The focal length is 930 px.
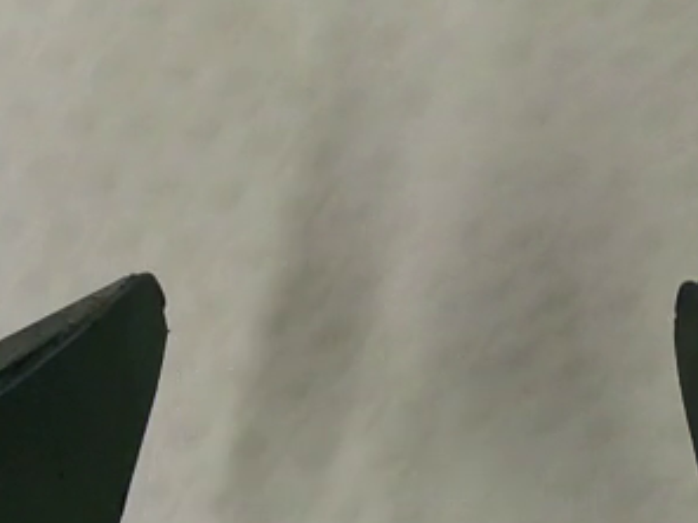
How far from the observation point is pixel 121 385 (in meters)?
0.14

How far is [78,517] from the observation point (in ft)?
0.40

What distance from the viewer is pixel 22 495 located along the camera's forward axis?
10.7cm

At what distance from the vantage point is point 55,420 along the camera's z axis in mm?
115

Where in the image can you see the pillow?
(484, 17)
